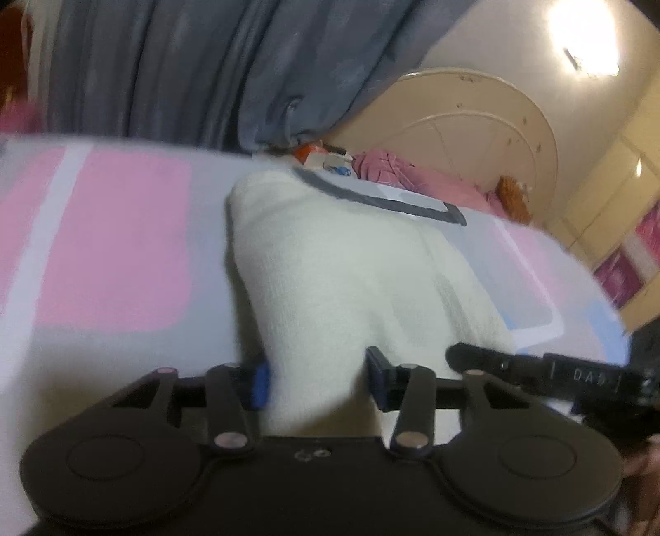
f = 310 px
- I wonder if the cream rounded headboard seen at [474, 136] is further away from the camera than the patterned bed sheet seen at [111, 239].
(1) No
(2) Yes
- (2)
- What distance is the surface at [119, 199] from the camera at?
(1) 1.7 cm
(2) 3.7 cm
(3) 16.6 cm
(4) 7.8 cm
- (3)
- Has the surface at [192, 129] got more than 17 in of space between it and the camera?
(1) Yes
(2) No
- (1)
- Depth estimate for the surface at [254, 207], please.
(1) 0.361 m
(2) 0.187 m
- (2)
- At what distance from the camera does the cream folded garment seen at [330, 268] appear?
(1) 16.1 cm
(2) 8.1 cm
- (1)
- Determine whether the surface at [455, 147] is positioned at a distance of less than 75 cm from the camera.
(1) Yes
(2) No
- (2)
